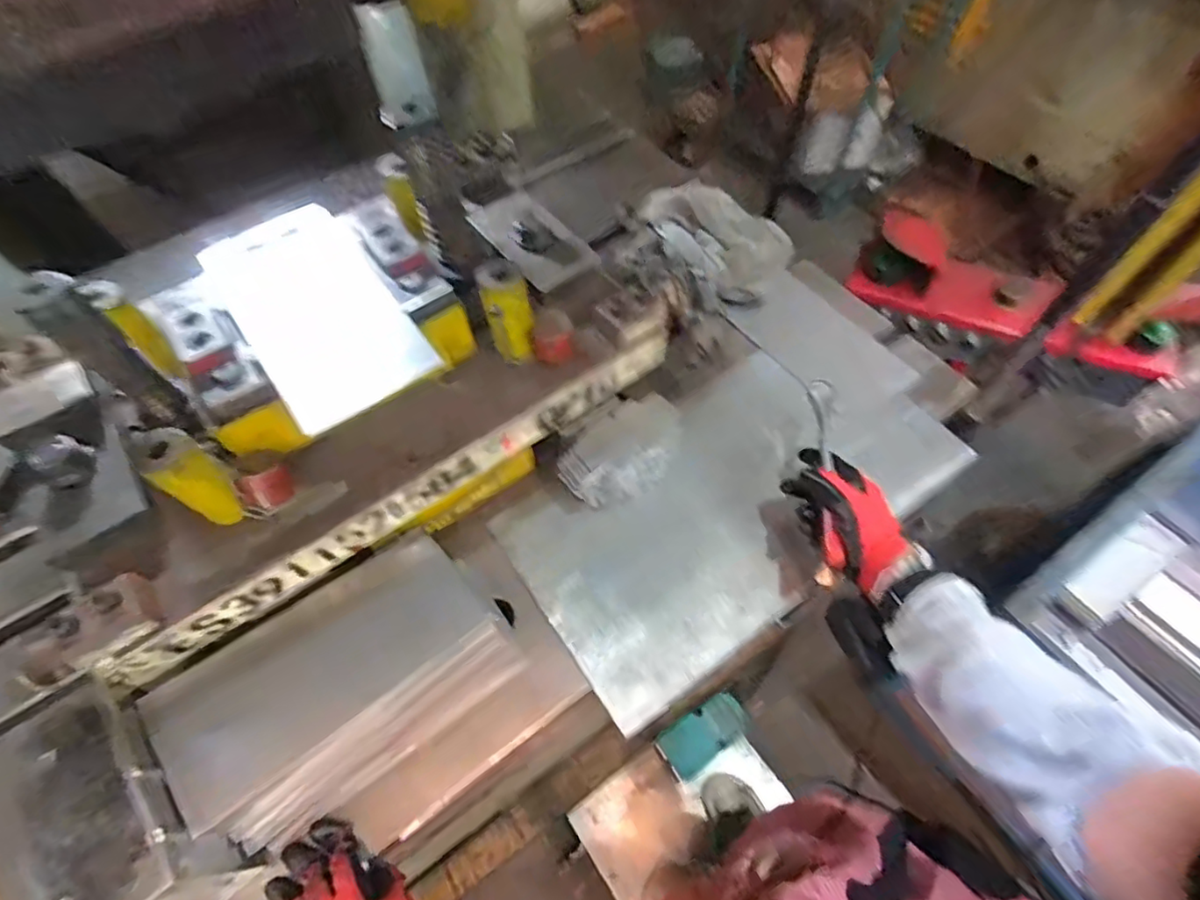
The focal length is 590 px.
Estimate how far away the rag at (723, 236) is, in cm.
80.8
